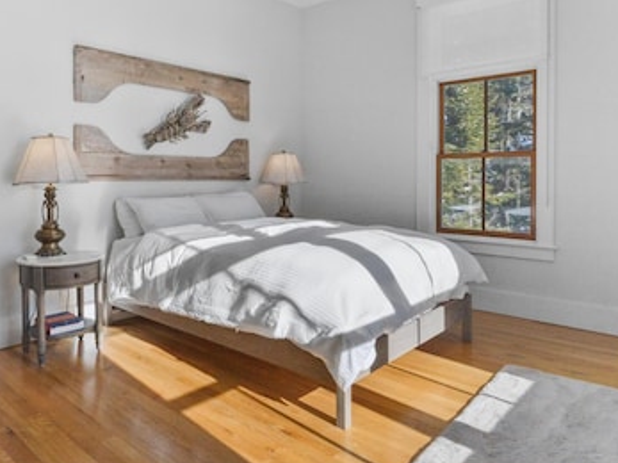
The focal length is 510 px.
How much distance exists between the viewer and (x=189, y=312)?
281 cm

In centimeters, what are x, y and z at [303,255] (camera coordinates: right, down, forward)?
(-4, 11, 256)

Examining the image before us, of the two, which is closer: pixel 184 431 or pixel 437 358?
pixel 184 431

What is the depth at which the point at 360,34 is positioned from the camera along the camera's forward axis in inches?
200

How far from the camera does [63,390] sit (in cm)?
257

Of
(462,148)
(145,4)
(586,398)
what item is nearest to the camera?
(586,398)

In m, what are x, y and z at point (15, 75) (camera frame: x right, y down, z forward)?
(-1.95, -1.03, 3.04)

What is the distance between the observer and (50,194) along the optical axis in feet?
10.1

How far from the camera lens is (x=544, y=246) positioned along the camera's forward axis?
14.0 ft

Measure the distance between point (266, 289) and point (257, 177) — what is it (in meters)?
2.83

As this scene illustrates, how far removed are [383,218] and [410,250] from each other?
2.08 m

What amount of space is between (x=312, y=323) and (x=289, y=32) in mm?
4050

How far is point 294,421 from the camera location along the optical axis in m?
2.43

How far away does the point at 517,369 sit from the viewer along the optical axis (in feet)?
10.5

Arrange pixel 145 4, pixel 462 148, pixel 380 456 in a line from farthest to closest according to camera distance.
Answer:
1. pixel 462 148
2. pixel 145 4
3. pixel 380 456

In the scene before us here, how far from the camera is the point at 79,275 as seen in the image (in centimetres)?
298

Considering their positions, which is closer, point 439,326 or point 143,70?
point 439,326

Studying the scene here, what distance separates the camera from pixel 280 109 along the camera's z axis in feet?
17.6

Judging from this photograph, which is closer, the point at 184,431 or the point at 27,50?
the point at 184,431

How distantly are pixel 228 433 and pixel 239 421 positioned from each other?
4.8 inches

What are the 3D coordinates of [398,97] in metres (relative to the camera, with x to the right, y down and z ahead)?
(0.83, -1.30, 4.89)

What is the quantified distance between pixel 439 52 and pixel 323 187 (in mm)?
1770

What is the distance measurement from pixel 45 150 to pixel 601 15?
13.2ft
